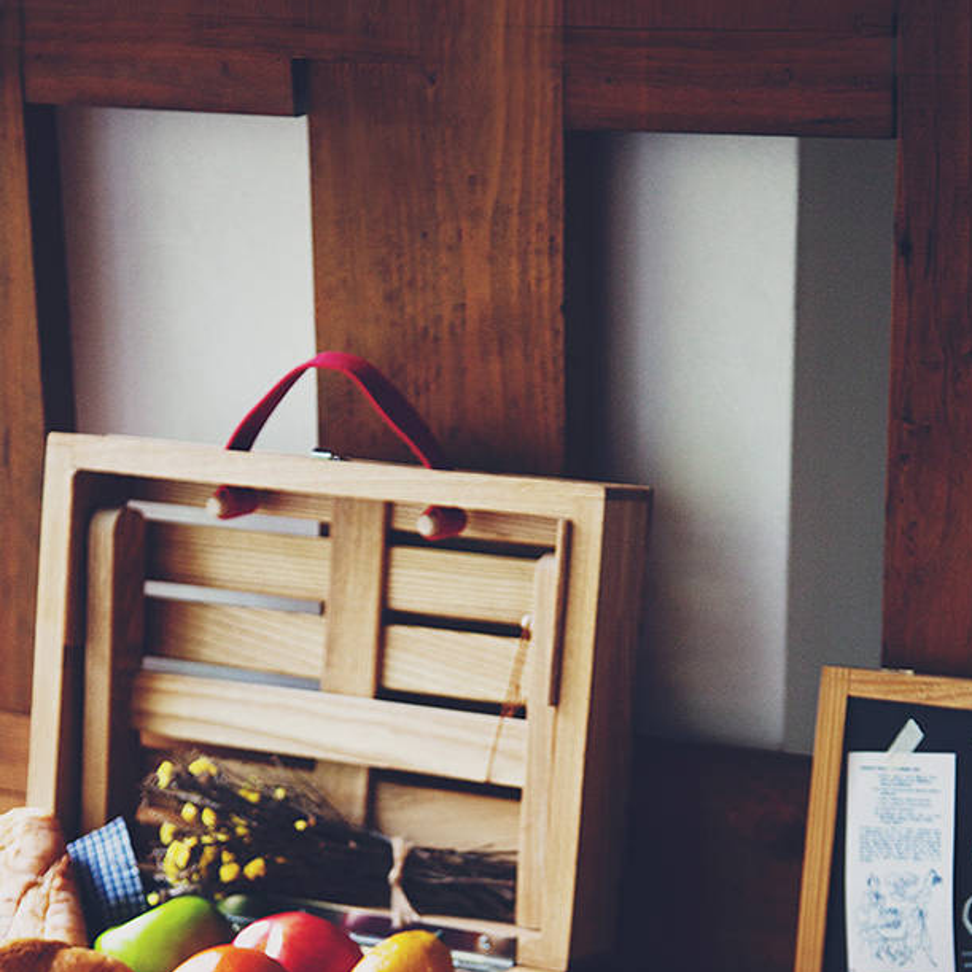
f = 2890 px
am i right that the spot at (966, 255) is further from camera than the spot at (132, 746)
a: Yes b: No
b

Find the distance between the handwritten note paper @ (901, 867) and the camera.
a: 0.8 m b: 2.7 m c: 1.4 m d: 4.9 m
c

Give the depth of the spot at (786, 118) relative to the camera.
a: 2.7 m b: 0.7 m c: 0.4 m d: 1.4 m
d

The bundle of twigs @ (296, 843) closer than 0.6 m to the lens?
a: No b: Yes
a

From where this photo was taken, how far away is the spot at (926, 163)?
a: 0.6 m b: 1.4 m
b

